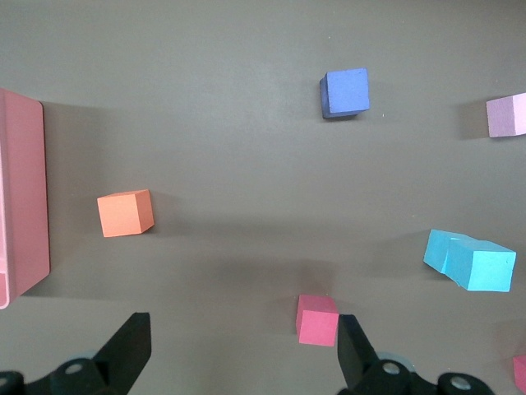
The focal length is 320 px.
### Left of the end effector or right of it, where's the orange cube at 125,211? Answer in a sentence.
From the hand's current position, the orange cube at 125,211 is to the left.

### Tell me the sideways offset of the blue block at 343,88 relative to the end effector. Answer in a sentence.
The side offset from the fingertips to the blue block at 343,88 works out to 12.4 centimeters right.

### Along the approach direction, how far is the blue block at 343,88 past the fingertips? Answer in a sentence.
Ignoring sideways offset, the blue block at 343,88 is ahead of the fingertips along the approach axis by 31.6 centimeters.

### For alignment with the blue block at 343,88, how much vertical motion in the tool frame does the gripper need? Answer in a sentence.
Looking through the wrist camera, the vertical separation between the gripper's forward line and the blue block at 343,88 is 19.9 centimeters up.

### Tell me whether the jaws would still fall short of the orange cube at 125,211 once pushed 50 centimeters along their axis.
No.

